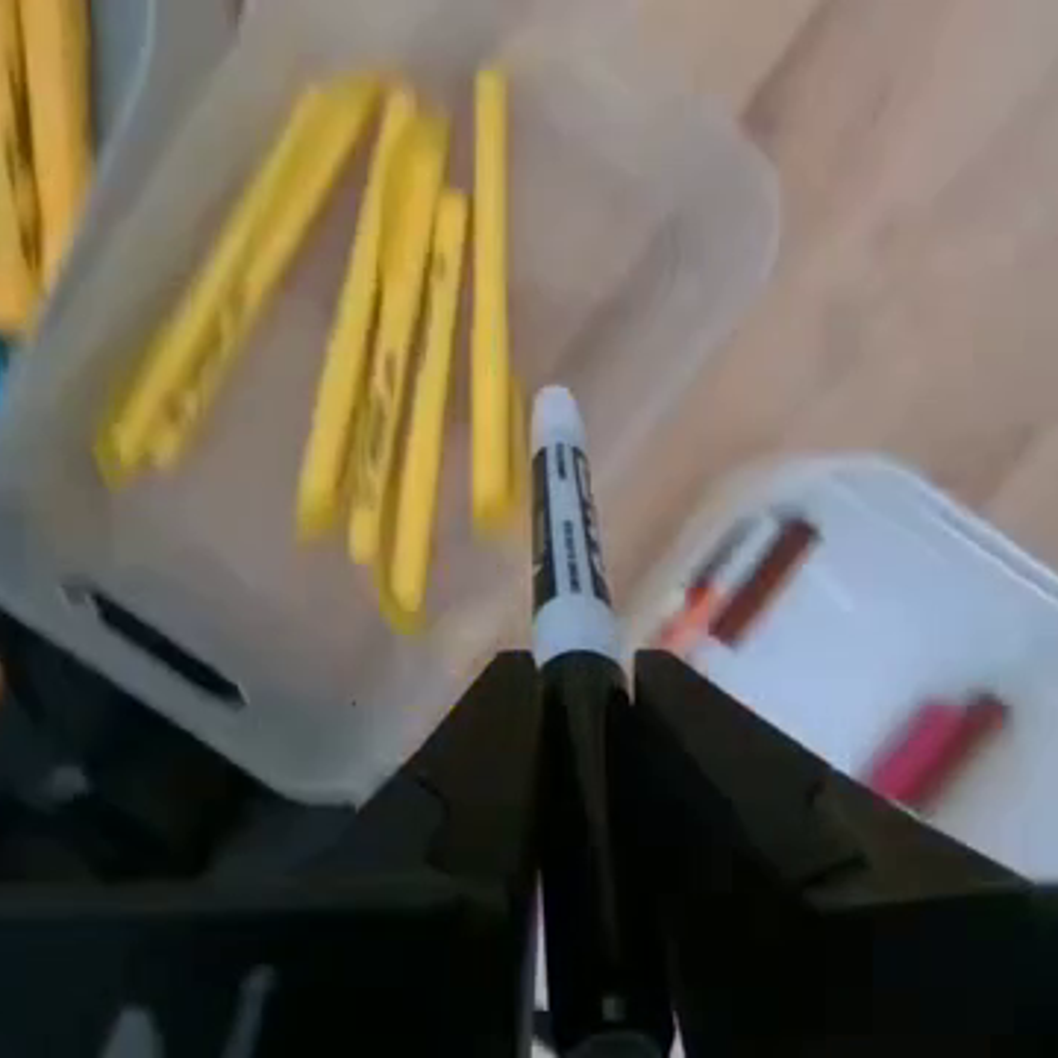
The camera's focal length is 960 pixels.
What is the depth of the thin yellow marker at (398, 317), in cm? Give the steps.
Real size ≈ 14.1 cm
Edges: (365, 565), (425, 117)
Size in the image = √((425 − 365)² + (565 − 117)²) = 452 px
Distance = focal length × real size / size in the image = 960 × 14.1 / 452 = 29.9 cm
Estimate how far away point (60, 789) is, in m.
0.30
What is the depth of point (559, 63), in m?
0.28
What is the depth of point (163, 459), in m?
0.31
